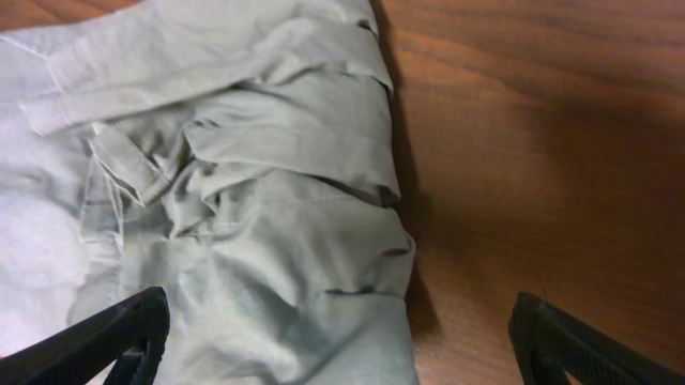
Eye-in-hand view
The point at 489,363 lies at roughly 165 millimeters from the camera.
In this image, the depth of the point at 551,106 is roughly 185 millimeters.
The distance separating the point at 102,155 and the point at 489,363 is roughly 233 millimeters.
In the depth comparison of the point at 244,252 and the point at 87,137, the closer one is the point at 244,252.
